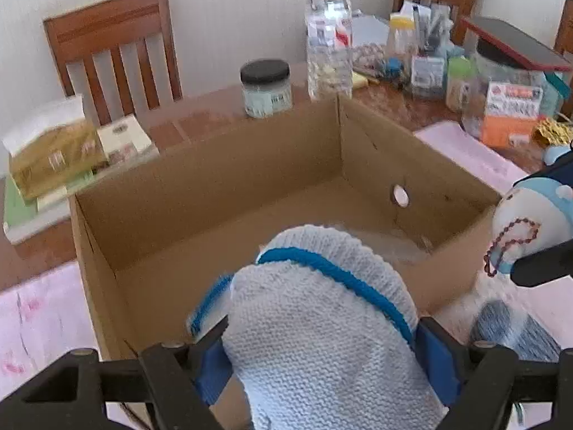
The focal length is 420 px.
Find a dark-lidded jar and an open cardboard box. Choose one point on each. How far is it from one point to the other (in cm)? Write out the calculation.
Dark-lidded jar: at (266, 88), depth ≈ 55.1 cm
Open cardboard box: at (223, 196), depth ≈ 41.0 cm
Difference across the image ≈ 16.1 cm
Depth difference = 55.1 − 41.0 = 14.1 cm
Distance = √(difference across the image² + depth difference²) = √(16.1² + 14.1²) = 21.4 cm
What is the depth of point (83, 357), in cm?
8.4
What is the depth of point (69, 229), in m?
0.43
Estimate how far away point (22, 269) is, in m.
0.39
